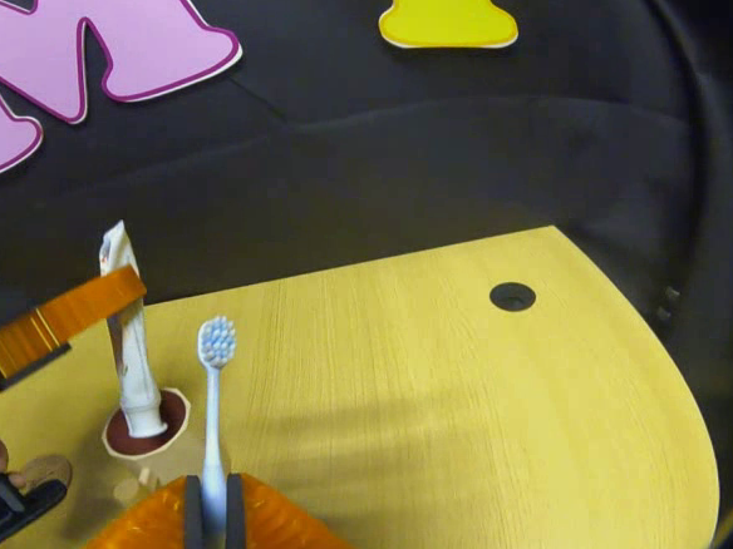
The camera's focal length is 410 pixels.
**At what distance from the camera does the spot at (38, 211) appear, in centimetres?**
39.6 cm.

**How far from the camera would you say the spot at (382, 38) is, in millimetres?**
376 mm.

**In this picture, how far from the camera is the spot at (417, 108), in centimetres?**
43.8 cm.

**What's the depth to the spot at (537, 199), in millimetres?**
557 mm.

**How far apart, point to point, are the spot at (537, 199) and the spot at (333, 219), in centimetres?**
30.9 cm.

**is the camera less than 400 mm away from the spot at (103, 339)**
No.

